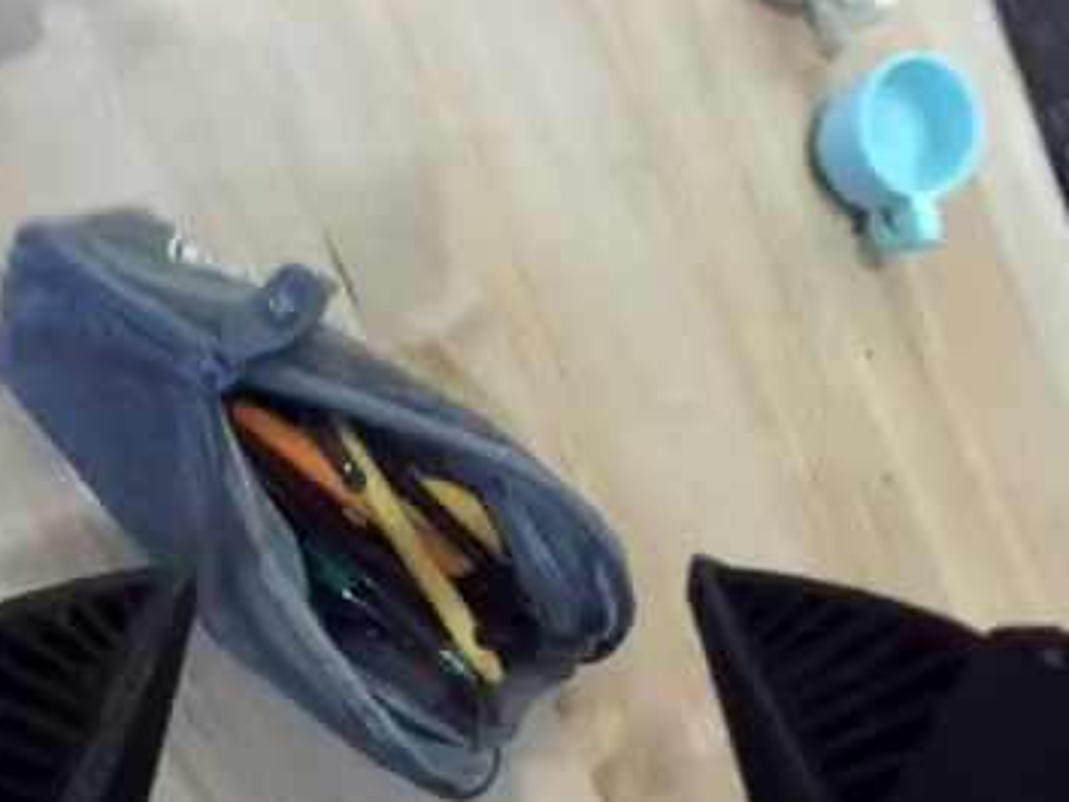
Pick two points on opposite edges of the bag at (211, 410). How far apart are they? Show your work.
Actual size ~ 23.0 cm
Endpoints: (13, 243), (545, 693)
Size in the image = sqrt((545 - 13)**2 + (693 - 243)**2) = 697 px
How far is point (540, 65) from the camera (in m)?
0.425
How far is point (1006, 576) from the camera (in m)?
0.494
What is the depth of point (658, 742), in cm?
45.0
